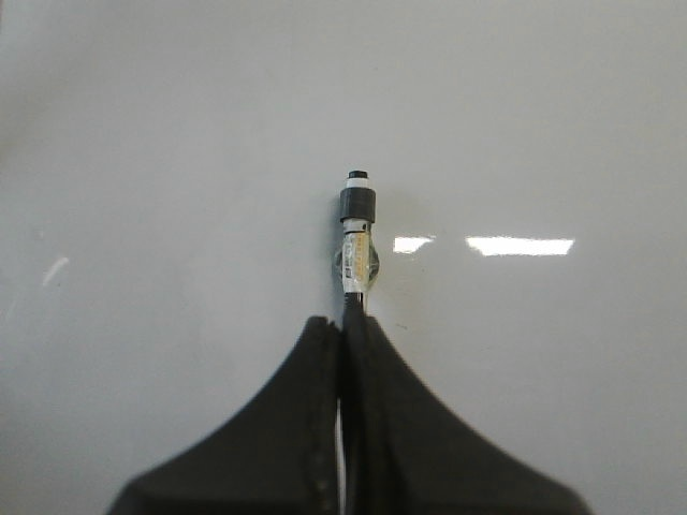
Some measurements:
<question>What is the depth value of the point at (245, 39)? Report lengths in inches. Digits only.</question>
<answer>15.3</answer>
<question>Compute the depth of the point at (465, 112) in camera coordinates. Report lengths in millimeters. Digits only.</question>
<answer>377</answer>
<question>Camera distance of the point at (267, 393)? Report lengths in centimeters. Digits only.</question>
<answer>8.6</answer>
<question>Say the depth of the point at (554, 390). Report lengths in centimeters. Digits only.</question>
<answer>35.4</answer>
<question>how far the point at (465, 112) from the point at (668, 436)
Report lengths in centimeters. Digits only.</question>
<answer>25.5</answer>
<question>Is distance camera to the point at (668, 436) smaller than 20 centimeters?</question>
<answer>No.</answer>
